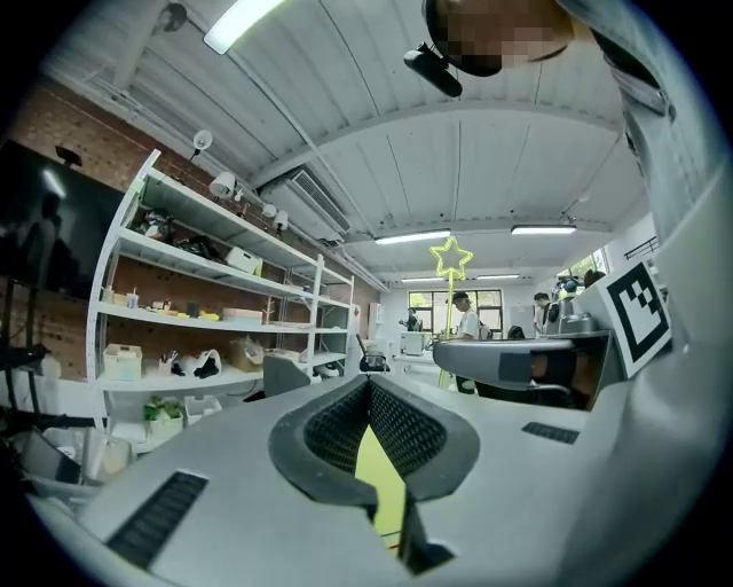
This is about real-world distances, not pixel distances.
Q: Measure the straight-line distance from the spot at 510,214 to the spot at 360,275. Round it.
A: roughly 510 centimeters
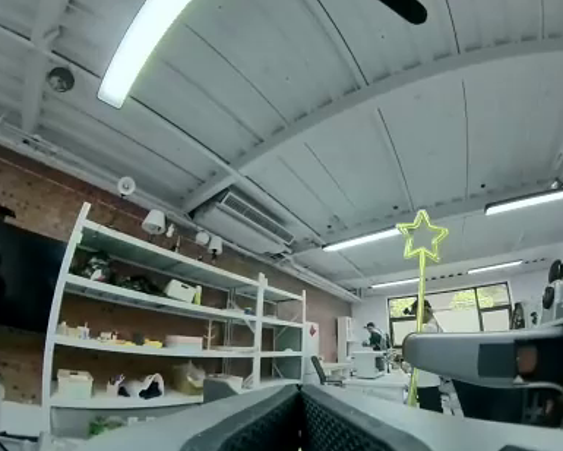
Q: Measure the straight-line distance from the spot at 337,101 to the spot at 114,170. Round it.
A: roughly 331 centimeters
